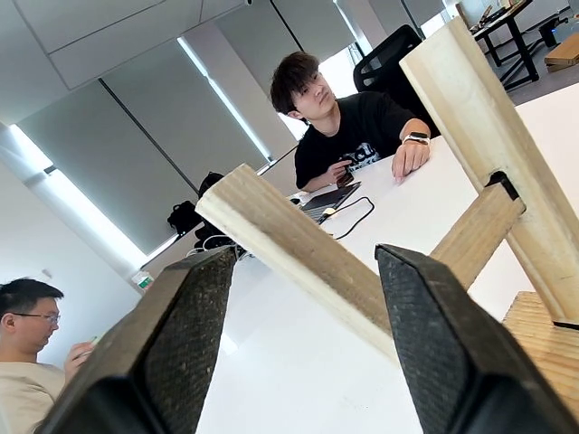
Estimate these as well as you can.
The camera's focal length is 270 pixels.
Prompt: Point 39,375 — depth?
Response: 762 mm

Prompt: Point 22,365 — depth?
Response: 774 mm

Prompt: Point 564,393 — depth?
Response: 159 mm

